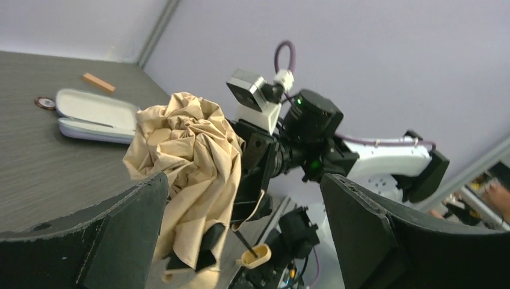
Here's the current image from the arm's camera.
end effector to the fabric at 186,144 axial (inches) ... 2.1
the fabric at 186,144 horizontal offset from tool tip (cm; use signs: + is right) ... -5.2
